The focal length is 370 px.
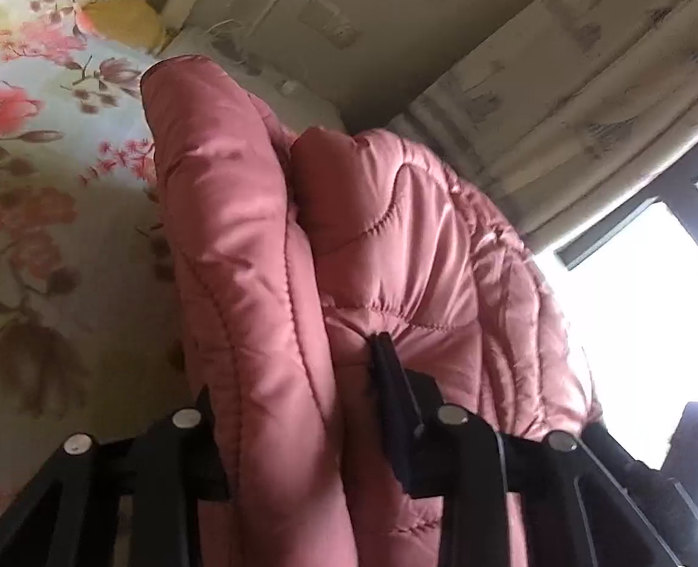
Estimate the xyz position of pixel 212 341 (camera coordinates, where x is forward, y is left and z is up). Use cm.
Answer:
(9.0, 3.5, -1.5)

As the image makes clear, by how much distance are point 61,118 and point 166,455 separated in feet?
0.829

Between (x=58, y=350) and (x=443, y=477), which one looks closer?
(x=443, y=477)

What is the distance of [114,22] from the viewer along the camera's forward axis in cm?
54.0

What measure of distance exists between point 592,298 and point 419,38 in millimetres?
948

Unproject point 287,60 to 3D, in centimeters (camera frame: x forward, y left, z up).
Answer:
(92.8, 16.9, 63.9)

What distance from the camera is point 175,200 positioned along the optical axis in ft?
0.314

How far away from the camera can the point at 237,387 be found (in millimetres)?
85

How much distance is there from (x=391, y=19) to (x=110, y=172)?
100.6 centimetres

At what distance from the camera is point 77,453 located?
2.36 inches

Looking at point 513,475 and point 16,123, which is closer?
point 513,475

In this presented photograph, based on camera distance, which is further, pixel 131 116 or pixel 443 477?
pixel 131 116

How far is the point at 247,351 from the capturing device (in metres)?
0.089

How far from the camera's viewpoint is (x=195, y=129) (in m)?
0.100

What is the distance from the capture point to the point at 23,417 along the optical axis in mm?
103

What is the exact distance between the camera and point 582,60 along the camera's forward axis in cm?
67.0

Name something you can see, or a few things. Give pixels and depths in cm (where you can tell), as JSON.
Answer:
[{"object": "pink quilted jacket", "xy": [260, 281], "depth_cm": 9.7}, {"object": "bright window", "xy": [684, 281]}]

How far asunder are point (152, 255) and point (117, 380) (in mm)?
80
